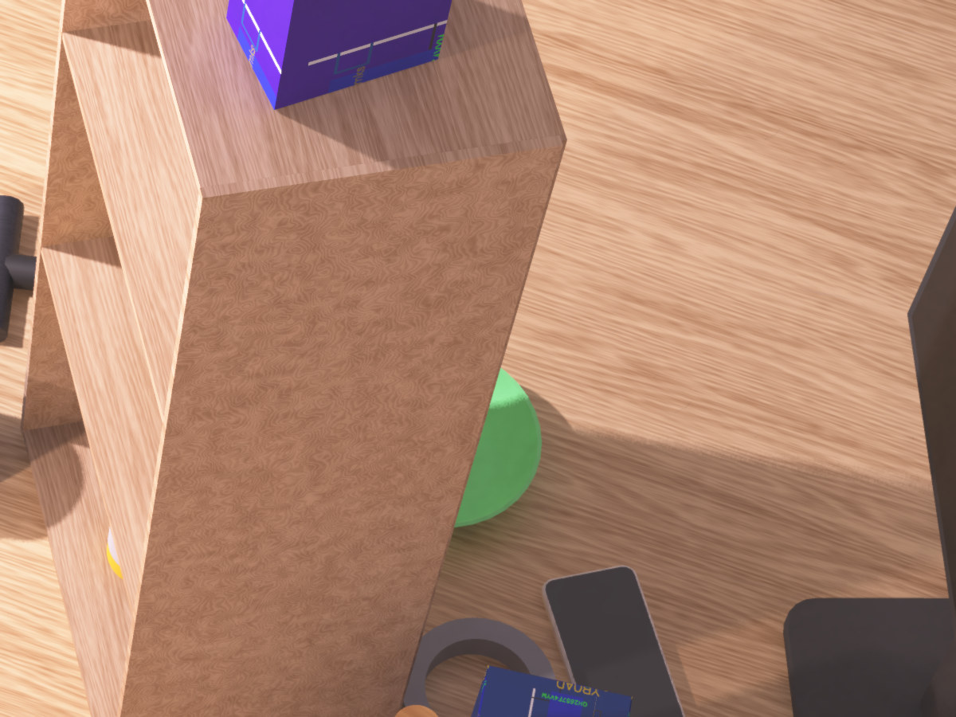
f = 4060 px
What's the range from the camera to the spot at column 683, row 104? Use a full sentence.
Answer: Looking through the camera, the spot at column 683, row 104 is about 3.10 meters away.
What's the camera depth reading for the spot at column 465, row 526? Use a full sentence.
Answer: From the lens, the spot at column 465, row 526 is about 2.88 meters away.
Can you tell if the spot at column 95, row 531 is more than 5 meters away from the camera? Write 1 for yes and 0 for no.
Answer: 0
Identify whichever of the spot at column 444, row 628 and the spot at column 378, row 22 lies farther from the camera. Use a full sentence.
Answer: Checking the spot at column 444, row 628 against the spot at column 378, row 22, the farther from the camera turns out to be the spot at column 444, row 628.
